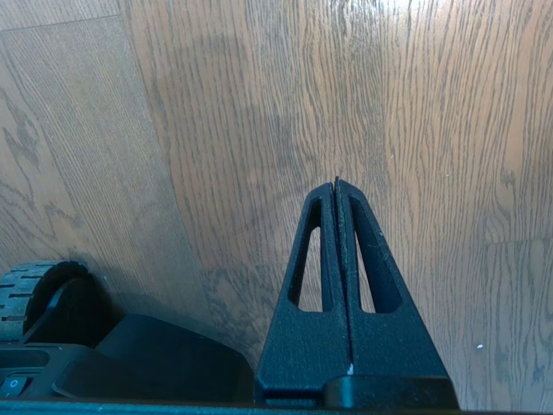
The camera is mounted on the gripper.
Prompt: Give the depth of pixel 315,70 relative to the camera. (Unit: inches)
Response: ~14.9 inches

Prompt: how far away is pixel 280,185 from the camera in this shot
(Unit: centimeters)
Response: ~43.8 centimeters

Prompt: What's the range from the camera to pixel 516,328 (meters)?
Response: ~0.513 meters

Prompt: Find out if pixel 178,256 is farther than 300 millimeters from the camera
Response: yes

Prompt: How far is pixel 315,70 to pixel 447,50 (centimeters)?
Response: ~13.5 centimeters

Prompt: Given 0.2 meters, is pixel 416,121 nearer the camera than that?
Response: no

